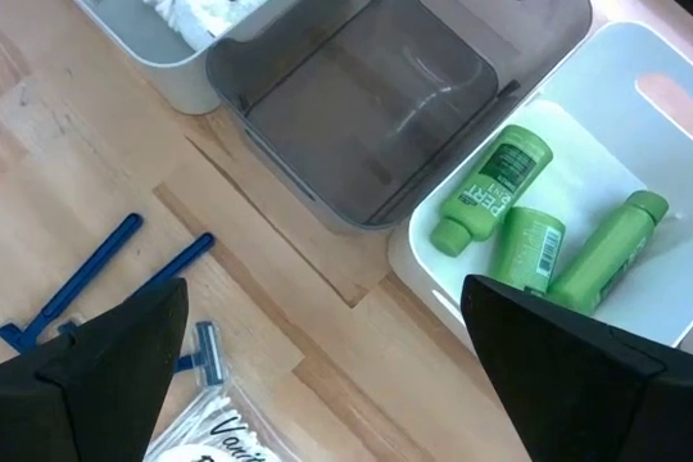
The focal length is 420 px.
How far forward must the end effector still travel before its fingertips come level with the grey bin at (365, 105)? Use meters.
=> 0.222 m
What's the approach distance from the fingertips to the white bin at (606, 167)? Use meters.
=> 0.201 m
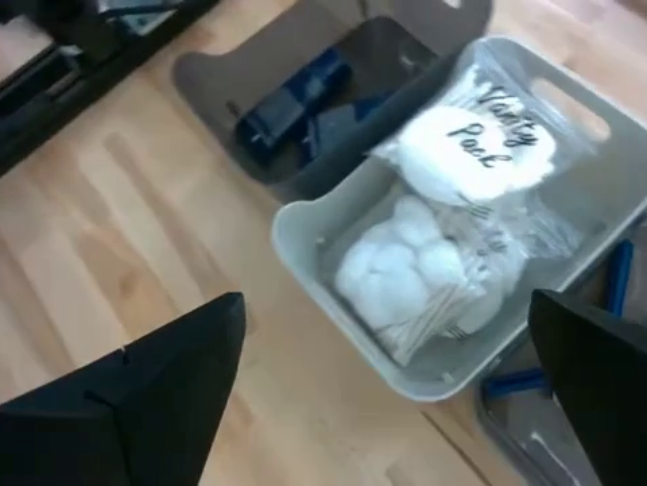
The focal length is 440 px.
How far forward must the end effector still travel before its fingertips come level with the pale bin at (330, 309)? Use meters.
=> 0.114 m
